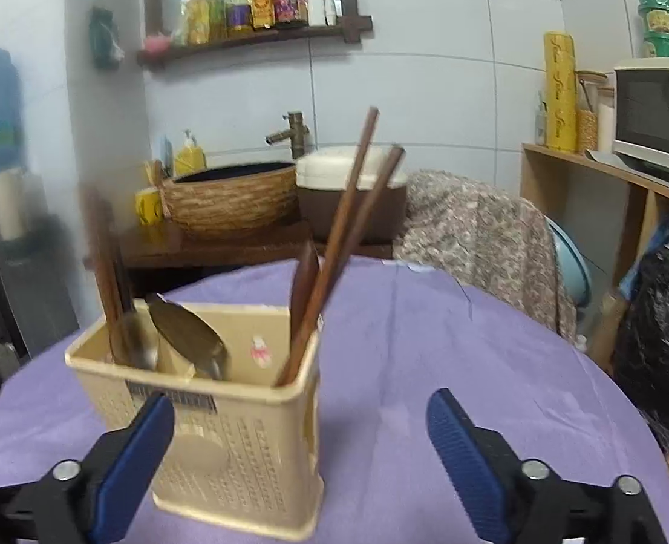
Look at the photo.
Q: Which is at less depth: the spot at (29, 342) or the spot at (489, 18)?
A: the spot at (29, 342)
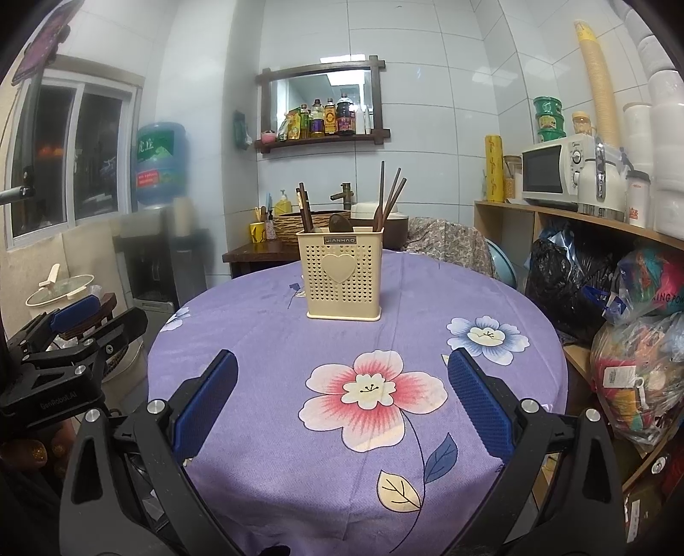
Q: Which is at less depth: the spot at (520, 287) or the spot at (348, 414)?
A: the spot at (348, 414)
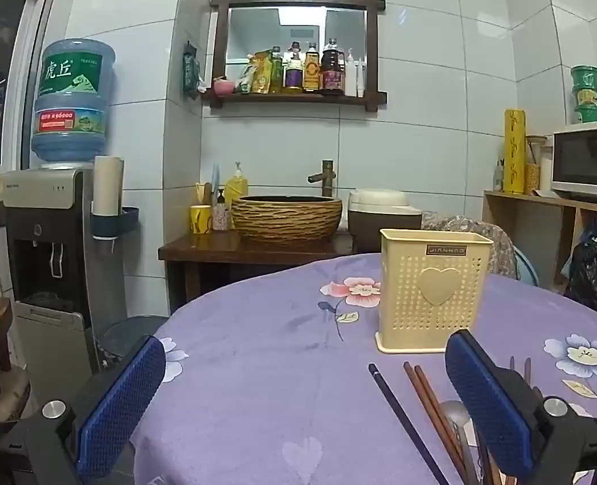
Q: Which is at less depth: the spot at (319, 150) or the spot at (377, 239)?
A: the spot at (377, 239)
